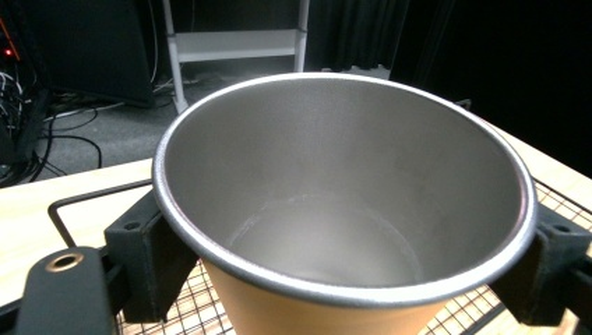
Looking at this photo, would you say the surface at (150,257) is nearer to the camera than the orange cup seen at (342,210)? yes
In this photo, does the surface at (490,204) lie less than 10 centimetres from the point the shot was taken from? yes
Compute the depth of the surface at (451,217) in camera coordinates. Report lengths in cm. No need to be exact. 8 centimetres
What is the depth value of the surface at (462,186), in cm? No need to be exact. 8 centimetres
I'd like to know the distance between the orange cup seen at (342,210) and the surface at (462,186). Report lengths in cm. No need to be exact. 5 centimetres
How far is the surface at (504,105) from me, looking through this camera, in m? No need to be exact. 1.22 metres
